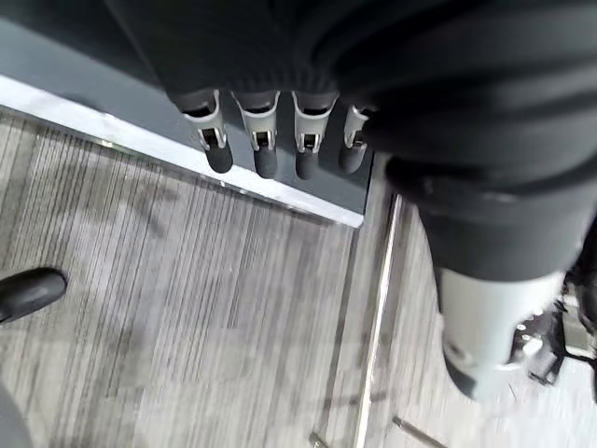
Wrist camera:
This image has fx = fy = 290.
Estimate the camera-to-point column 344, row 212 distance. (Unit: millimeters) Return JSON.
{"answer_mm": 676}

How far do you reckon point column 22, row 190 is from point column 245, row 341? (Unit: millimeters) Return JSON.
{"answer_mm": 506}

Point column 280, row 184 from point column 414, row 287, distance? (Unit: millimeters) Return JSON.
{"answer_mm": 749}

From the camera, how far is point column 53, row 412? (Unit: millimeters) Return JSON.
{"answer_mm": 507}

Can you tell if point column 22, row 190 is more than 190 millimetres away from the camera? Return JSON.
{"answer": true}

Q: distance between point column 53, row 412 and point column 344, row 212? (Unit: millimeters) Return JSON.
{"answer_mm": 667}

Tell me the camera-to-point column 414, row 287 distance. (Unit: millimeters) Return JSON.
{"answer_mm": 1087}

